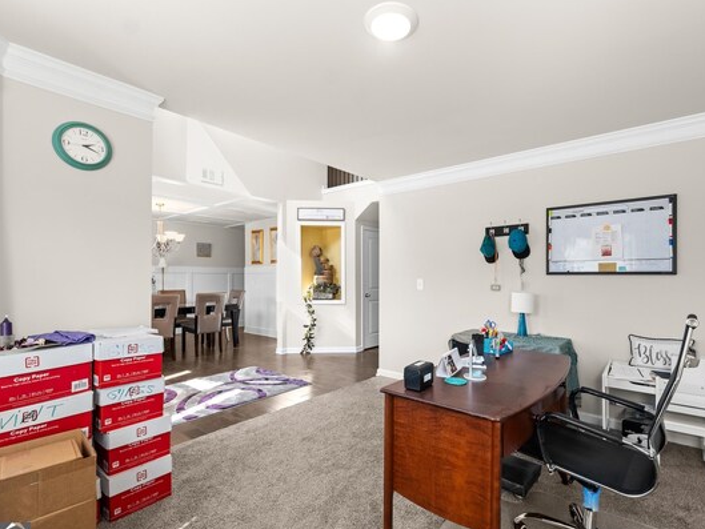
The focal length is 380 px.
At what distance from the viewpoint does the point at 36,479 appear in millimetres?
1572

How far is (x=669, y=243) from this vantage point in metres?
2.89

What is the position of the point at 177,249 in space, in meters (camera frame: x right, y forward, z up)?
(-3.77, 8.59, 0.32)

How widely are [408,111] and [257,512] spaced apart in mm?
2698

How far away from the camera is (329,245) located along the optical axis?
22.0 feet

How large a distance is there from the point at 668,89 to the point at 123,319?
3805 millimetres

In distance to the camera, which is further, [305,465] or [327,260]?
[327,260]

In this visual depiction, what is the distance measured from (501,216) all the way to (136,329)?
3.28m

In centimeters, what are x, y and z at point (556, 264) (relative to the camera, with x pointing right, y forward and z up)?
(188, 344, 0)

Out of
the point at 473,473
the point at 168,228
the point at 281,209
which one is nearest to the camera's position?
the point at 473,473

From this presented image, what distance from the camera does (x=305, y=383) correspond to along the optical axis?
4.50m

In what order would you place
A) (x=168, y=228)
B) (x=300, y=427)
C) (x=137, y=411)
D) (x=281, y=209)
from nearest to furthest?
(x=137, y=411) < (x=300, y=427) < (x=281, y=209) < (x=168, y=228)

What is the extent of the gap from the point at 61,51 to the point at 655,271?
423cm

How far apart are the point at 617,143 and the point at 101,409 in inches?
160

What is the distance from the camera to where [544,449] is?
165 centimetres

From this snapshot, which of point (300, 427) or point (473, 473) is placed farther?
point (300, 427)

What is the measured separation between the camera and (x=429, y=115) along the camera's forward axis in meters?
2.83

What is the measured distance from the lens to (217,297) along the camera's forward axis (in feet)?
20.9

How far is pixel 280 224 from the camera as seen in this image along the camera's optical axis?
6295mm

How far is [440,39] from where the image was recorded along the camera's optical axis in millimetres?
1925

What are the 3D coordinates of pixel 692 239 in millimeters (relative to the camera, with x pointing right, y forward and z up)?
(2602, 2801, 194)

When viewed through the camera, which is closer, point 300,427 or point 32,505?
point 32,505

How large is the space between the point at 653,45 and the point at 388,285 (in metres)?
3.39
